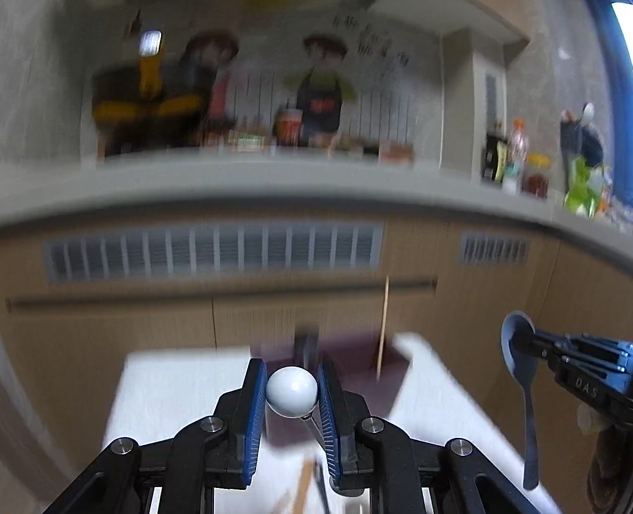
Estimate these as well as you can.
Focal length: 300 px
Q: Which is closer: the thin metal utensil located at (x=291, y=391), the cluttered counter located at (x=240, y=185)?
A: thin metal utensil
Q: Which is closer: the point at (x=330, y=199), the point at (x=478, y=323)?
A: point at (x=330, y=199)
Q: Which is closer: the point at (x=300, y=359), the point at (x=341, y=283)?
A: point at (x=300, y=359)
